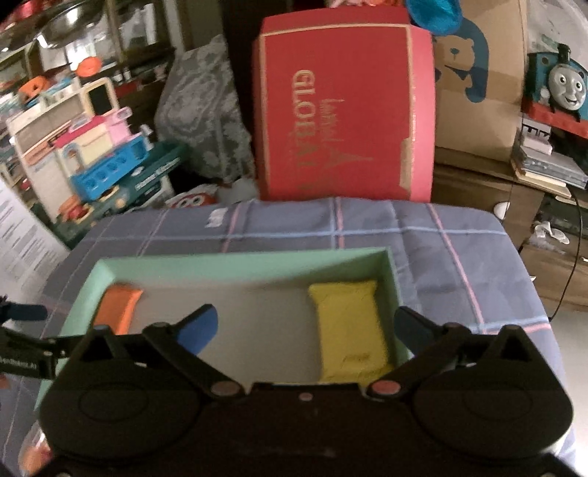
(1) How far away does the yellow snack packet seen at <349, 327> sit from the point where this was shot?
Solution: The yellow snack packet seen at <349, 327> sits about 24.7 cm away.
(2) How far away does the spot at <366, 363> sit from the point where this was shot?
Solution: The spot at <366, 363> sits about 21.8 cm away.
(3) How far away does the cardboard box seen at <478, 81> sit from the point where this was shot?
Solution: The cardboard box seen at <478, 81> sits about 37.9 cm away.
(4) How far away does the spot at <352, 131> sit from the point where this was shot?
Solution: The spot at <352, 131> sits about 45.3 cm away.
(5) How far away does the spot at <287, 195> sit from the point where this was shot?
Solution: The spot at <287, 195> sits about 53.7 cm away.
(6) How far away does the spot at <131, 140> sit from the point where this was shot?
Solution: The spot at <131, 140> sits about 76.0 cm away.
